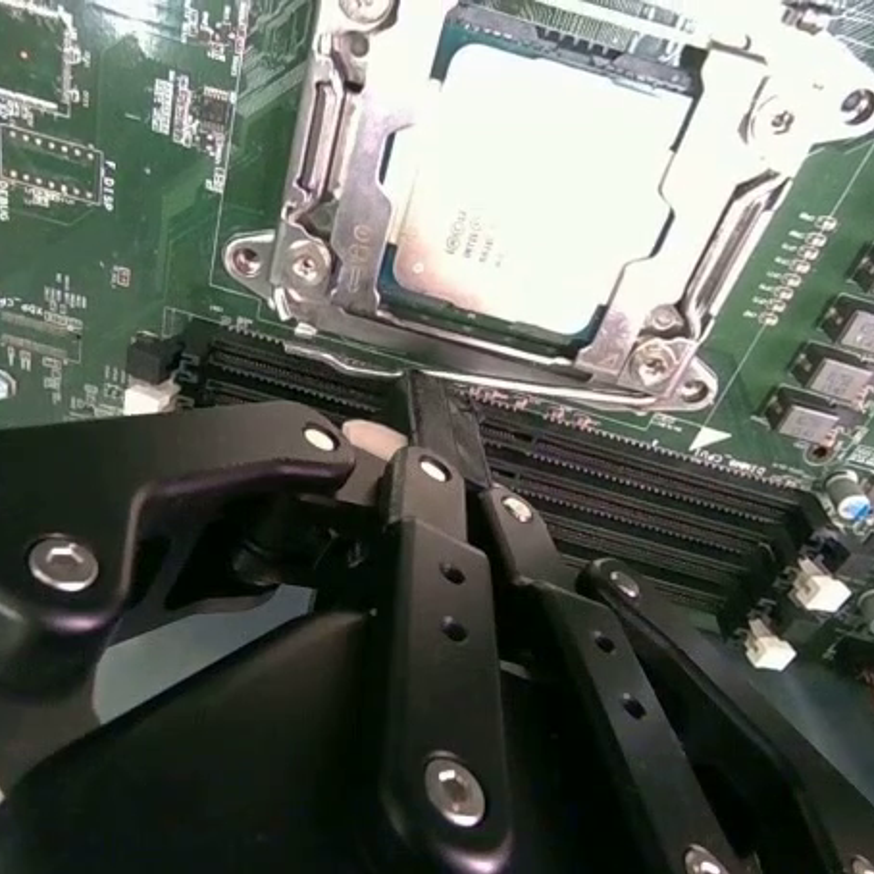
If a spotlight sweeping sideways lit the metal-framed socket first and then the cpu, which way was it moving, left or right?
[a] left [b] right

b

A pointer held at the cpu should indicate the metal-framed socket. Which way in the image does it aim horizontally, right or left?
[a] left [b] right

a

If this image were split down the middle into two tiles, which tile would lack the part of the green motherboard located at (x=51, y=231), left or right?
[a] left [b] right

b

